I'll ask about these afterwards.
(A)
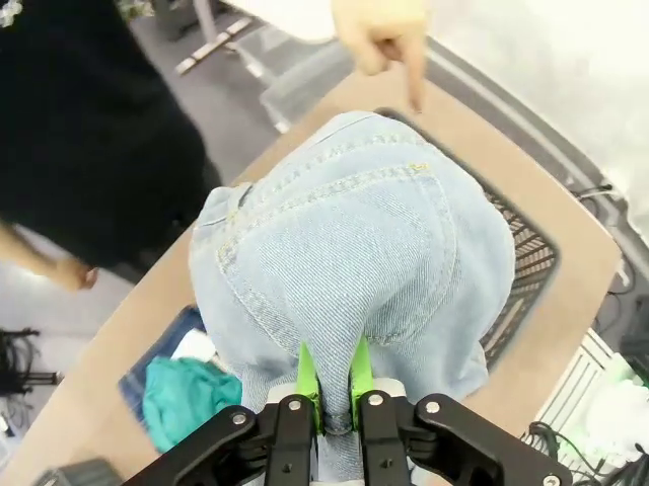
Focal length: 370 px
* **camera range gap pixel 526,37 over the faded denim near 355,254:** 1092 millimetres.
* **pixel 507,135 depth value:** 1532 millimetres.
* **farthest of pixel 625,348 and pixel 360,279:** Pixel 625,348.
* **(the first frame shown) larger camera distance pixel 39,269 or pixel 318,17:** Pixel 318,17.
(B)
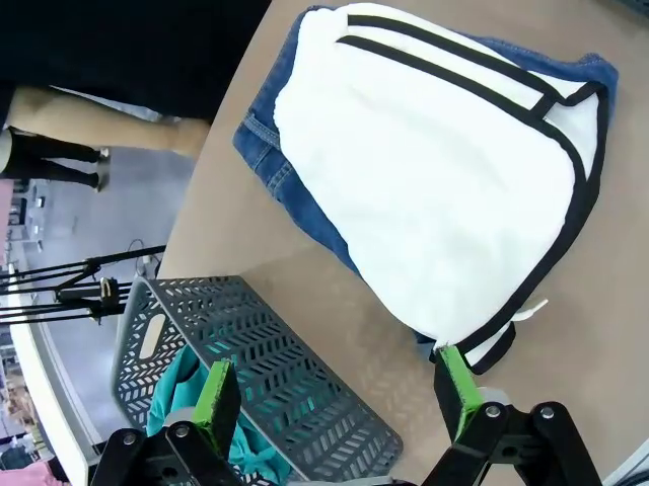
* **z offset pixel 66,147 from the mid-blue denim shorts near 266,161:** 1755 millimetres.
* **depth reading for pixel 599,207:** 222 millimetres.
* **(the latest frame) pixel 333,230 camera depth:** 322 millimetres.
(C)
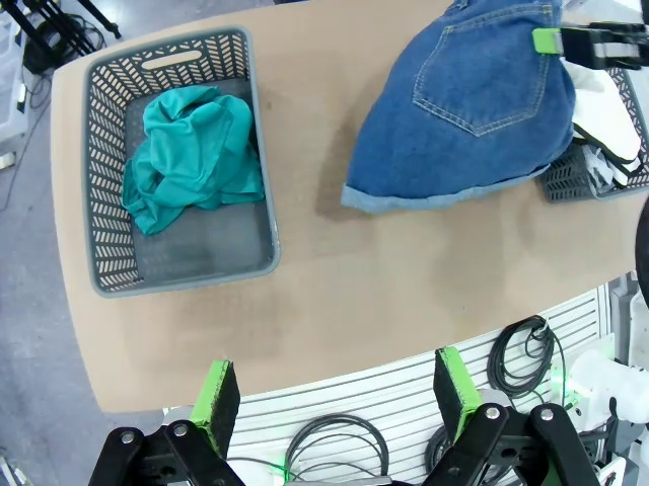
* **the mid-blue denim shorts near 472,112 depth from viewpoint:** 301 millimetres.
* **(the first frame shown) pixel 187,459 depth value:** 80 millimetres.
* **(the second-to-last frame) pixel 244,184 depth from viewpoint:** 413 millimetres.
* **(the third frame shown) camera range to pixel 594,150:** 412 millimetres.
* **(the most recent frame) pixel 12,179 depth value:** 1235 millimetres.
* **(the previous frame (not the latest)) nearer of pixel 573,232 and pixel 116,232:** Pixel 573,232.
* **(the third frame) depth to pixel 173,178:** 392 millimetres.
